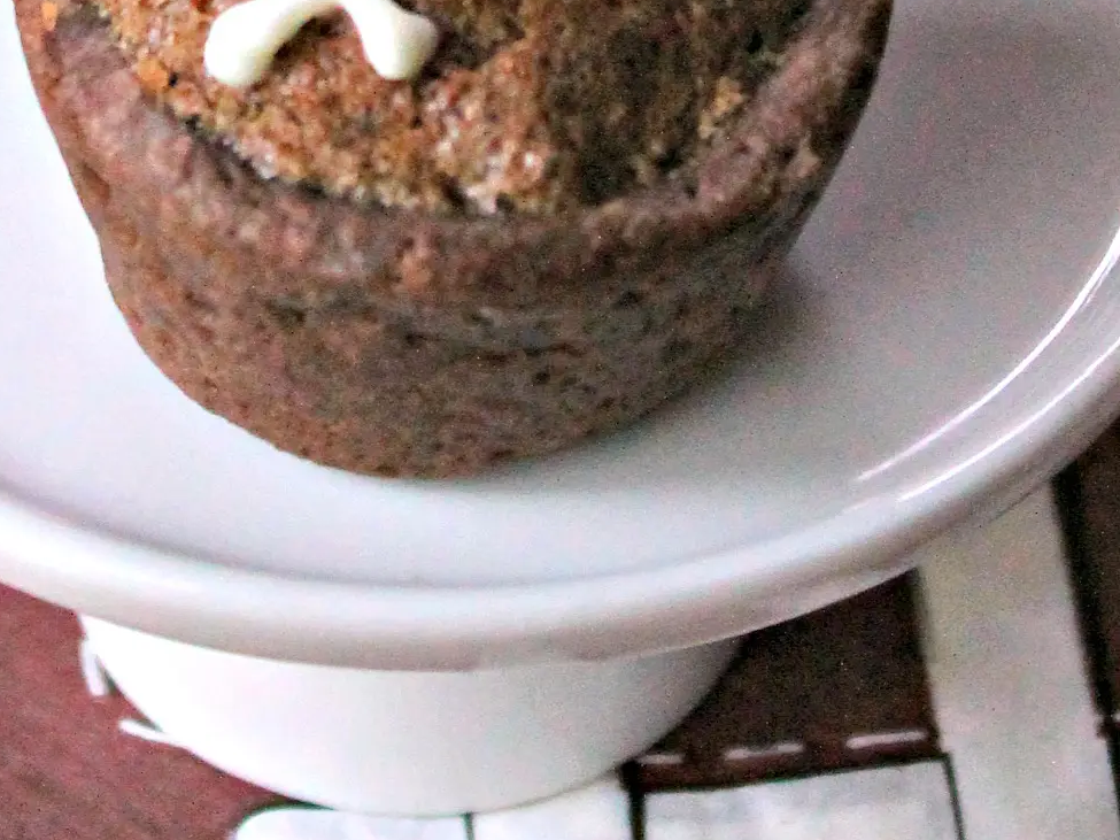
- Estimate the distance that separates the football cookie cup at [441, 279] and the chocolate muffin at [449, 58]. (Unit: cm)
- Straight line: 1.8 cm.
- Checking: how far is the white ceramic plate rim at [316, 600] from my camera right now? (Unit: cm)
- About 41.2 cm from the camera.
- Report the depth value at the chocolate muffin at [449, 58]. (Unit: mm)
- I'd estimate 423 mm.
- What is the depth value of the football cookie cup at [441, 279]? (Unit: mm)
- It's about 414 mm away.
